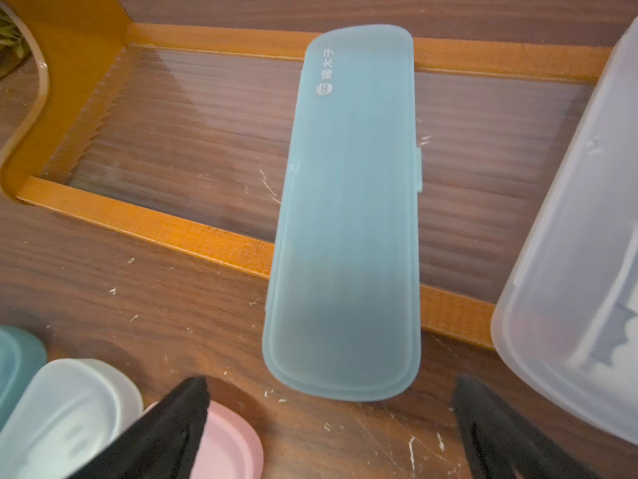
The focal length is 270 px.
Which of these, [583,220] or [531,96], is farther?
[531,96]

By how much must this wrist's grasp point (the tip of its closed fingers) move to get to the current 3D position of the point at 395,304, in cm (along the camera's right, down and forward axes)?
(3.7, -2.2, 3.2)

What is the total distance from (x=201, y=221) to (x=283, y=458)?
0.511 ft

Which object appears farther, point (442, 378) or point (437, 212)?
point (437, 212)

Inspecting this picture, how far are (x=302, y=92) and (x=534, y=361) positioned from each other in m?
0.19

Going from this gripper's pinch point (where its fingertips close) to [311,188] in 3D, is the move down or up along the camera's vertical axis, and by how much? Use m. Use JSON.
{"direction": "up", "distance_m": 0.079}

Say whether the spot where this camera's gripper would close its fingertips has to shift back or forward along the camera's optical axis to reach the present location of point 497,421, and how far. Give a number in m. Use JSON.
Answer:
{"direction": "back", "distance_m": 0.027}

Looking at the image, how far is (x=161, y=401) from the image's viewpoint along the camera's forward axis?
0.272 ft

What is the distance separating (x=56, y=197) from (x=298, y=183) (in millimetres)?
205

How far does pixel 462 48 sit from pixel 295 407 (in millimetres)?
268

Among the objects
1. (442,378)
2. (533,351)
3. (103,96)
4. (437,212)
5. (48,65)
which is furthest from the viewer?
(103,96)

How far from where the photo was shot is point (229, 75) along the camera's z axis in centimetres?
25.7

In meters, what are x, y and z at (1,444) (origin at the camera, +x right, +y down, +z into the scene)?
(-0.194, 0.116, 0.161)

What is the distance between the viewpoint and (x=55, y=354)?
0.19 m

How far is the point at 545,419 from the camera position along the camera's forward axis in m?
0.14

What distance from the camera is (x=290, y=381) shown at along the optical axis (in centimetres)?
12.3

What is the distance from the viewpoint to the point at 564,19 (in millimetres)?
221

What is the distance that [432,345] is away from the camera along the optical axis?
15.6cm

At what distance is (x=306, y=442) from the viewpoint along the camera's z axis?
0.15m

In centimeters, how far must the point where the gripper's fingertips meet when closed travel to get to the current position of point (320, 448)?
7.7

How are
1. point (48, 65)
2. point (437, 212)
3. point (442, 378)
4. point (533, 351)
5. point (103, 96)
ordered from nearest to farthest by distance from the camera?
point (533, 351) → point (442, 378) → point (437, 212) → point (48, 65) → point (103, 96)

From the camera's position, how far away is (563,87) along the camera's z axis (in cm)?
18.7

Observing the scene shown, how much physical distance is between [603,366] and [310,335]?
120 millimetres

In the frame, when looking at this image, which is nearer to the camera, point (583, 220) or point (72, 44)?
point (583, 220)

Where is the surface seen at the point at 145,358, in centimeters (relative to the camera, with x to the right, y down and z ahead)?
(-11.9, 7.6, 18.1)

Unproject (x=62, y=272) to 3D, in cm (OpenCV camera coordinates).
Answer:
(-21.1, 2.5, 21.7)

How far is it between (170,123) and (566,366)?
316 mm
